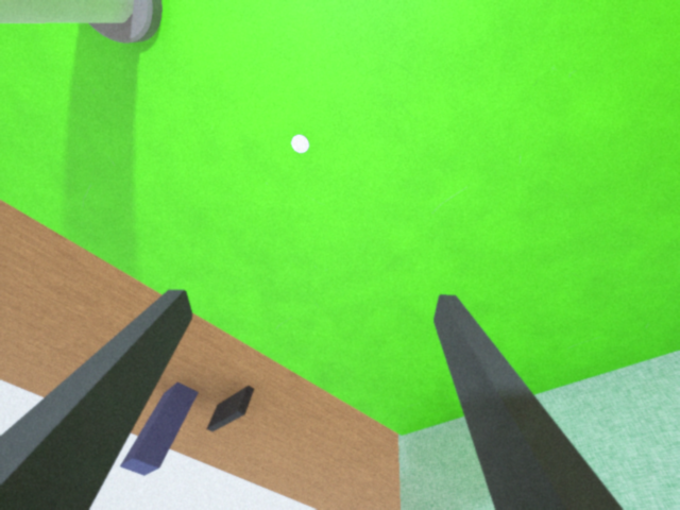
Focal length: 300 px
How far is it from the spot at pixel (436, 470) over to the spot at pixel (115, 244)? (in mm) 820
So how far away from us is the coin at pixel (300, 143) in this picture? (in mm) 381
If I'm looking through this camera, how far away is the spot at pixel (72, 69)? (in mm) 363
